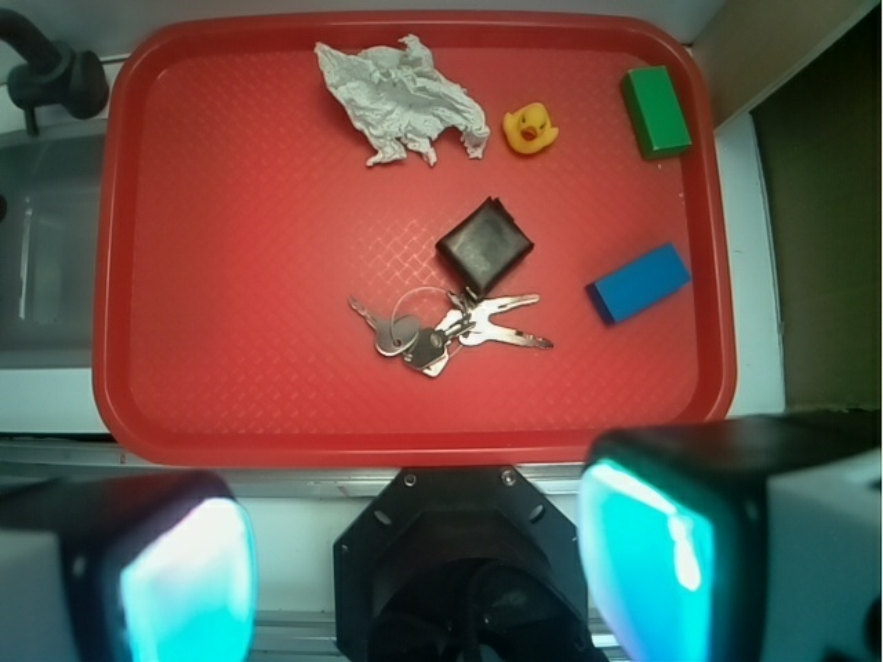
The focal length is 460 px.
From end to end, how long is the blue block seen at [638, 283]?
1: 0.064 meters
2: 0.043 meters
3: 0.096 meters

1

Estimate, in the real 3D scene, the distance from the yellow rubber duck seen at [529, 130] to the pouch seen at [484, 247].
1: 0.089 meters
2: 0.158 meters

1

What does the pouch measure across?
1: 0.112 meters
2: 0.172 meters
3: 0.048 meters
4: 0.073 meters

3

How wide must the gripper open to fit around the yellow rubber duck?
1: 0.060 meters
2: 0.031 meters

2

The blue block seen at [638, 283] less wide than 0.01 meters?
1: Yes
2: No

2

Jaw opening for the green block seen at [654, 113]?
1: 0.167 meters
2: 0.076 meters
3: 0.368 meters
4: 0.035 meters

4

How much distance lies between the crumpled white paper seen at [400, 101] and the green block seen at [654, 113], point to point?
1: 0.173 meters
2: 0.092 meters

1

